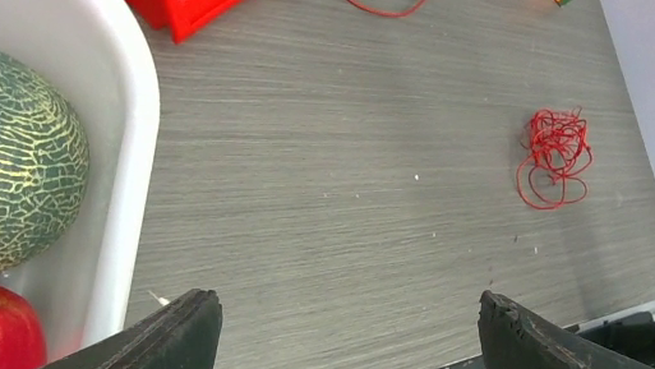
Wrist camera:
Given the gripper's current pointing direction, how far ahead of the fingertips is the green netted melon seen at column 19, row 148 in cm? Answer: 9.5 centimeters
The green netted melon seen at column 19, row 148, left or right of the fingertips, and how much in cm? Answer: 15.0 centimeters to the left
